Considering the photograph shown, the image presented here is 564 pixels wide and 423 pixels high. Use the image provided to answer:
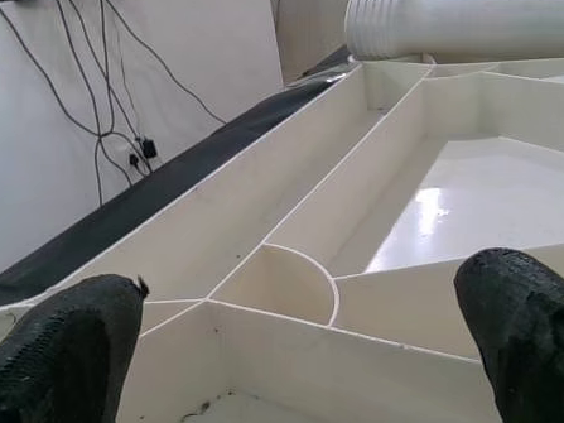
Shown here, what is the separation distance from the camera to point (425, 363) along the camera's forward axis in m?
0.11

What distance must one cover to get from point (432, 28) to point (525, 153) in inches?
4.17

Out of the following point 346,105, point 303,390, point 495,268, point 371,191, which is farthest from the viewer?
point 346,105

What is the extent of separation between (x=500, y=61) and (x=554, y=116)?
71mm

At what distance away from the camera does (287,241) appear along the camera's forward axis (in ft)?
0.58

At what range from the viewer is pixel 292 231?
0.593ft

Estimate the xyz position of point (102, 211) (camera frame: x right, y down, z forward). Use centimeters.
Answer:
(-10.7, 0.0, 29.6)

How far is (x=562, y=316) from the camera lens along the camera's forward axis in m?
0.07

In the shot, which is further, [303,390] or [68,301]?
[303,390]

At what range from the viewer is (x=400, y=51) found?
319mm

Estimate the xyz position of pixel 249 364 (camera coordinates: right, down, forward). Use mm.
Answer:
(-10, 47, 152)

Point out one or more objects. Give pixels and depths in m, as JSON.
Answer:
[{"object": "ribbed underside", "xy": [356, 259], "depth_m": 0.188}]

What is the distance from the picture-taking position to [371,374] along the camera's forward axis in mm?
126

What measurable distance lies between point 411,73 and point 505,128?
0.07m

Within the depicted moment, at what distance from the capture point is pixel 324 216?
195mm

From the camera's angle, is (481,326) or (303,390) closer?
(481,326)

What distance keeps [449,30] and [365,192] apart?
143mm

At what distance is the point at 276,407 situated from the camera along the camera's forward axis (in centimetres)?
14.8
